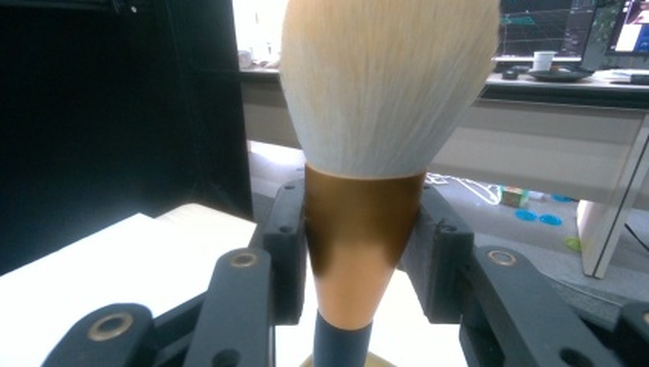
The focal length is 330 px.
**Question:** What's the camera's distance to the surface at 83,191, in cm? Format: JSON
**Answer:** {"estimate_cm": 111.4}

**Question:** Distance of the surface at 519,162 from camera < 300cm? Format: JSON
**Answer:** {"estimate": true}

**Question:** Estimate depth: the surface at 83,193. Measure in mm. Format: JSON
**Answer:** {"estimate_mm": 1115}

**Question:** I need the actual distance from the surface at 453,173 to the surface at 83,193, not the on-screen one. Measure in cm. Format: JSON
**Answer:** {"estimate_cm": 143.2}

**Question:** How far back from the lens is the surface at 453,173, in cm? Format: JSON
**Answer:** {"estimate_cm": 146.9}

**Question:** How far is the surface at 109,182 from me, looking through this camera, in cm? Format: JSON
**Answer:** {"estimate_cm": 118.4}

